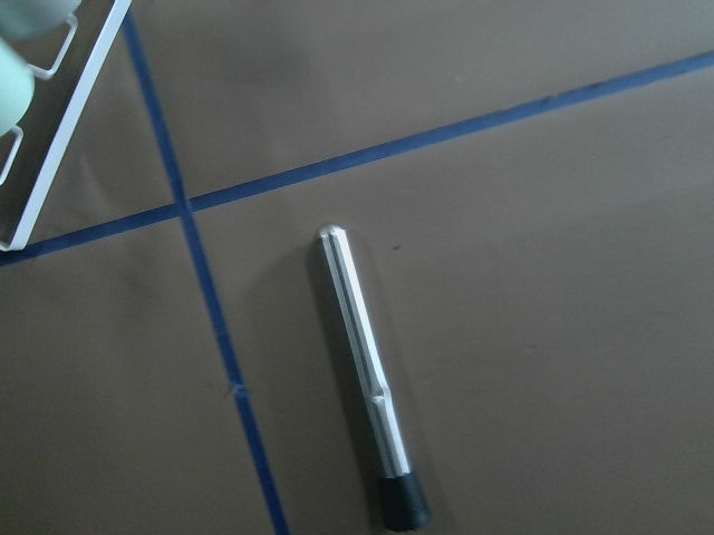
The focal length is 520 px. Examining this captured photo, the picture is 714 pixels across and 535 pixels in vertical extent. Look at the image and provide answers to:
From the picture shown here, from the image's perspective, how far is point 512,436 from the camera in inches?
14.13

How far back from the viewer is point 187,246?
36.5cm

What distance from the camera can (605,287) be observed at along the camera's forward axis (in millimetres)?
352

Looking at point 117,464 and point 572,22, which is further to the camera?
point 117,464

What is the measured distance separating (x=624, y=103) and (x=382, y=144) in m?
0.17

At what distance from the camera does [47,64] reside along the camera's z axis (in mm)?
361

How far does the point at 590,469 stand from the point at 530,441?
0.04 m

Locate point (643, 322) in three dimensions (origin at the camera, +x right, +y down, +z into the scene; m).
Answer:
(0.194, 0.035, 0.352)

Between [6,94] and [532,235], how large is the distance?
0.32 metres

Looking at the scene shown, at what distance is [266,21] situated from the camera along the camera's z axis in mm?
356

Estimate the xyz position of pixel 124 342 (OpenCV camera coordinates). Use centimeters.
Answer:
(-16.6, 5.1, 36.9)

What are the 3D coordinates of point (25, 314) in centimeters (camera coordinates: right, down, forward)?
(-23.8, 3.2, 37.1)

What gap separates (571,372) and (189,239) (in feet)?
0.92

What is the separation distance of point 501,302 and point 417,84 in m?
0.16

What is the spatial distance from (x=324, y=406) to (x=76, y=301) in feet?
0.63

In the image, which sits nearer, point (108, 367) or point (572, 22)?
point (572, 22)

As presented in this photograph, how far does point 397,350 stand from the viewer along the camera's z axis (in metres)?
0.36

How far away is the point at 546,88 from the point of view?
13.77 inches

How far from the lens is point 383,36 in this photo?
1.159ft

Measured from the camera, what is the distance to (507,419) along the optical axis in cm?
35.9
